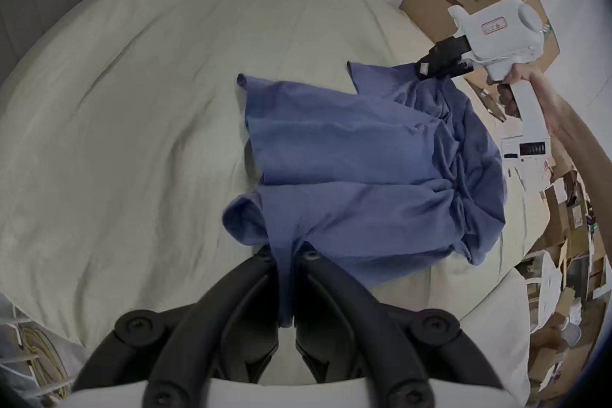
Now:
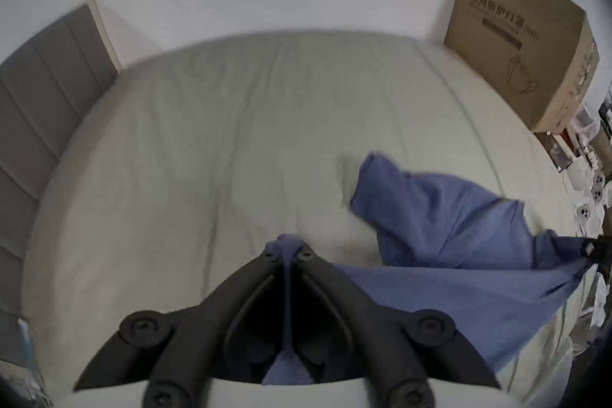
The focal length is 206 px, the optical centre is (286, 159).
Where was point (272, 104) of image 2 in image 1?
out of view
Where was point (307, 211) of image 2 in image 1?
[216, 24]
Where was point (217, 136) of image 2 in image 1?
[175, 0]
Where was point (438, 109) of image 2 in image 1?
[354, 17]
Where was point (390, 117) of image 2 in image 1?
[305, 6]
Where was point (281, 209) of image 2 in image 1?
[200, 22]
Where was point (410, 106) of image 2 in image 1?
[328, 8]
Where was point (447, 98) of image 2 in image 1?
[370, 18]
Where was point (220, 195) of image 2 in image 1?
[165, 18]
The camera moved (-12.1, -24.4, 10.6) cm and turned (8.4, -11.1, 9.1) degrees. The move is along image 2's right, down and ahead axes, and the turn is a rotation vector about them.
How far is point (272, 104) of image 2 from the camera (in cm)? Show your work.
In image 1: out of view, so can't triangulate
Estimated depth ≈ 38.7 cm
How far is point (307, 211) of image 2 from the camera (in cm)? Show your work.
In image 1: (216, 24)
Lens distortion: too large to triangulate
Estimated depth ≈ 25.4 cm
